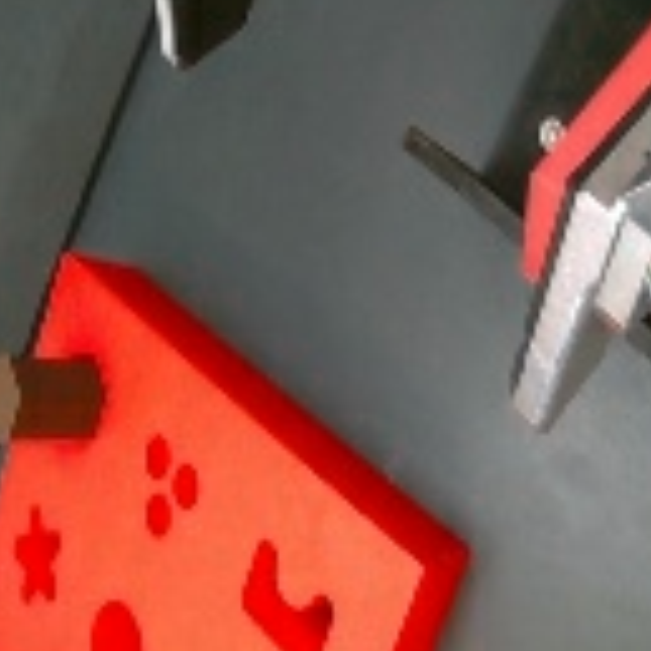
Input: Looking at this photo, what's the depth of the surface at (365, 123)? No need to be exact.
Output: 0.38 m
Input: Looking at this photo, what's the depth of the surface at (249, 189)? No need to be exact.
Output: 0.41 m
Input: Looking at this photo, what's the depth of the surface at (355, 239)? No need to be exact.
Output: 0.37 m
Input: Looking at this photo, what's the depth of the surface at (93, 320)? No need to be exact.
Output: 0.40 m
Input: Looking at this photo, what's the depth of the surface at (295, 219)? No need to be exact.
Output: 0.39 m
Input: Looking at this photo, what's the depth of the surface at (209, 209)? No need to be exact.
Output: 0.42 m
